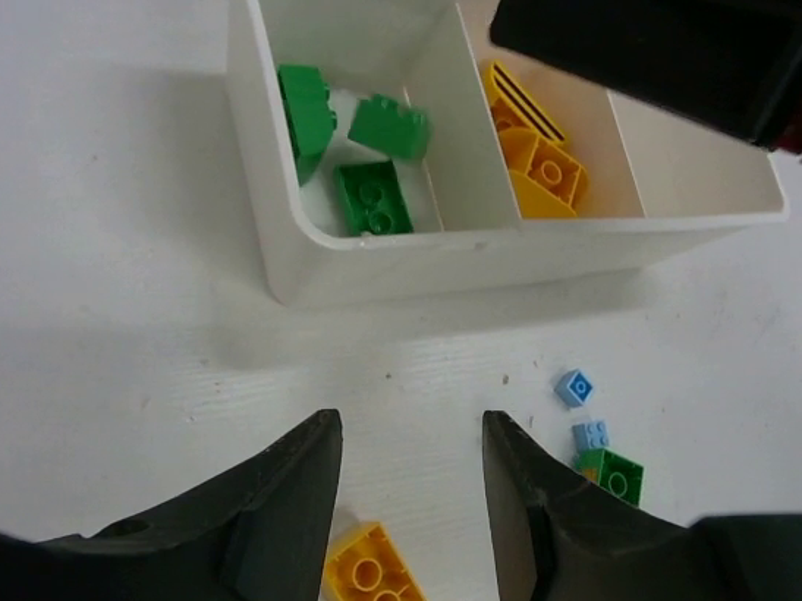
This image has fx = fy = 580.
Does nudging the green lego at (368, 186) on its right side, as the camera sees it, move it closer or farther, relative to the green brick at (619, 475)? Farther
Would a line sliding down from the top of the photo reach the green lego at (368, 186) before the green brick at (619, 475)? Yes
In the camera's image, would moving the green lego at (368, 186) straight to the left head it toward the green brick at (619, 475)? No
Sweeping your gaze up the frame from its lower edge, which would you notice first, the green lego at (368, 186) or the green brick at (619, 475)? The green brick
